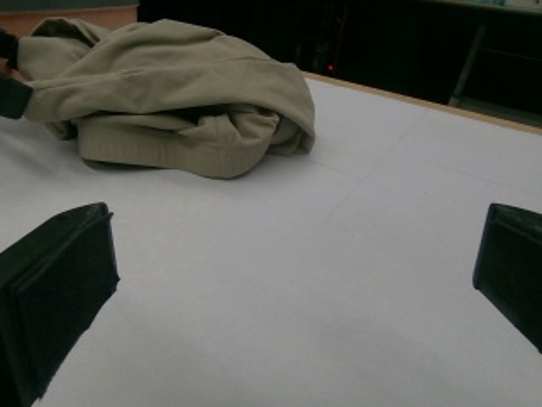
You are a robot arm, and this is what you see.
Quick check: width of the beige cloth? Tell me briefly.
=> Probably around 10.8 cm.
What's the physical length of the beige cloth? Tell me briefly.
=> I'd guess 22.3 cm.
